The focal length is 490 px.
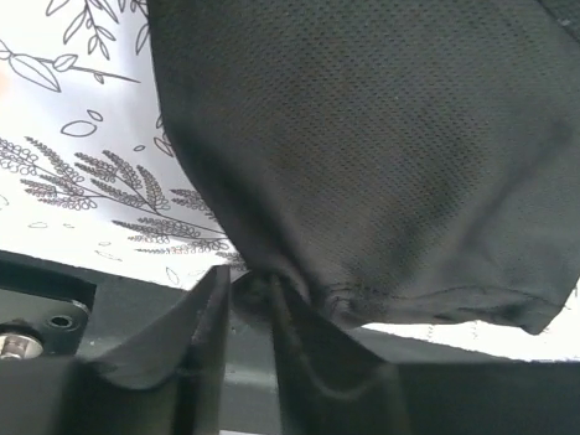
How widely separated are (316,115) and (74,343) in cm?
13.3

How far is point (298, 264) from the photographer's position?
0.163 metres

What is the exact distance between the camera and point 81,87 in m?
0.110

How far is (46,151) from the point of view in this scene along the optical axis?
0.122 m

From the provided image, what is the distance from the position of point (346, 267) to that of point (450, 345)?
0.287 ft

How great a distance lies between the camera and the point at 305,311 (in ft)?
0.348

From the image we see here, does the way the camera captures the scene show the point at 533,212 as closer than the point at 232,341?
Yes

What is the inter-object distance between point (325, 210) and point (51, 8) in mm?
89

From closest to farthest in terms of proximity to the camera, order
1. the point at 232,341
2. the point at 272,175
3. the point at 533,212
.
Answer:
the point at 272,175
the point at 533,212
the point at 232,341

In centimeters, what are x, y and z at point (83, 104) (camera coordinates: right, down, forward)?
(-5.0, -2.7, 11.3)

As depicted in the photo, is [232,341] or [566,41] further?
[232,341]

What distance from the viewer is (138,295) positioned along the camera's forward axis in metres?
0.175

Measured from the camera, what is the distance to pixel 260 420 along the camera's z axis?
26.8cm

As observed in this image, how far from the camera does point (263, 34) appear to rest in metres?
0.105

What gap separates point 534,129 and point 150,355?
4.45 inches

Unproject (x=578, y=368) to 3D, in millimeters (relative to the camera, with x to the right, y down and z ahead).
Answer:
(20, 11, 36)

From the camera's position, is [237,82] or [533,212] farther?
[533,212]

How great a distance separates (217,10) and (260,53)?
0.045 ft

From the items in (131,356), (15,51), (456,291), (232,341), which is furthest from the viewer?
(232,341)

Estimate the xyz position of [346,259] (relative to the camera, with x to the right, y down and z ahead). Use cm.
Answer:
(1.9, 1.4, 16.5)

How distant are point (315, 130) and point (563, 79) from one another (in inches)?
2.41

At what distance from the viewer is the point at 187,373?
70mm

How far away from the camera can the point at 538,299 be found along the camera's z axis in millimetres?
189
